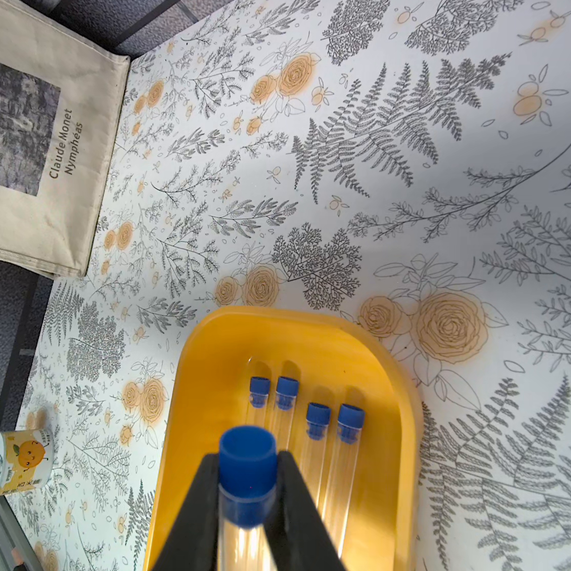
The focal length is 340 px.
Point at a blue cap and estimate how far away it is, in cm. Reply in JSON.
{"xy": [246, 457], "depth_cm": 8.3}
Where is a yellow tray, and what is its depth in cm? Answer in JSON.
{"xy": [351, 372], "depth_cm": 23.3}
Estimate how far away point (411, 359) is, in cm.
21.6
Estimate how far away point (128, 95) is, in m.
0.564
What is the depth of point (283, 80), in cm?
34.0
